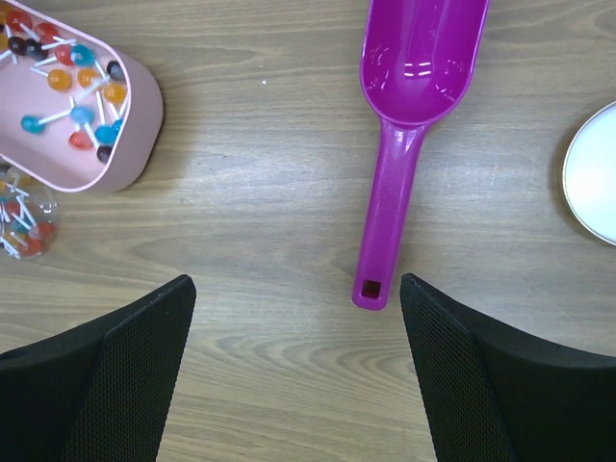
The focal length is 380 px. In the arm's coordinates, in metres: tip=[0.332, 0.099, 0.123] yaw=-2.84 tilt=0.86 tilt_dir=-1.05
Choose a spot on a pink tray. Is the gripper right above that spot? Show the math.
Pink tray: at (69, 168)
Where the gripper would land: (341, 256)
Gap right in the picture: about -0.219 m
Gap up in the picture: about 0.068 m
Picture right, in the arm's axes = (cos(yaw), sin(yaw)) = (cos(-2.84), sin(-2.84)) = (-0.955, -0.297)
Picture up, in the arm's axes = (-sin(yaw), cos(yaw)) = (0.297, -0.955)
Move = gap right * picture right + gap up * picture up = -0.219 * (-0.955, -0.297) + 0.068 * (0.297, -0.955) = (0.229, 0.000) m
Target = tip + move = (0.332, 0.099) + (0.229, 0.000) = (0.561, 0.099) m
Distance to move = sqrt(0.229^2 + 0.000^2) = 0.229 m
Lined up (within 0.02 m)? 0.229 >= 0.02, so no
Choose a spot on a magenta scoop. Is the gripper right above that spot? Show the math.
Magenta scoop: at (422, 42)
Where the gripper would land: (341, 256)
Gap right in the picture: about 0.052 m
Gap up in the picture: about 0.125 m
Picture right, in the arm's axes = (cos(yaw), sin(yaw)) = (cos(-2.84), sin(-2.84)) = (-0.955, -0.297)
Picture up, in the arm's axes = (-sin(yaw), cos(yaw)) = (0.297, -0.955)
Move = gap right * picture right + gap up * picture up = 0.052 * (-0.955, -0.297) + 0.125 * (0.297, -0.955) = (-0.013, -0.135) m
Target = tip + move = (0.332, 0.099) + (-0.013, -0.135) = (0.319, -0.036) m
Distance to move = sqrt((-0.013)^2 + (-0.135)^2) = 0.136 m
Lined up (within 0.02 m)? 0.136 >= 0.02, so no
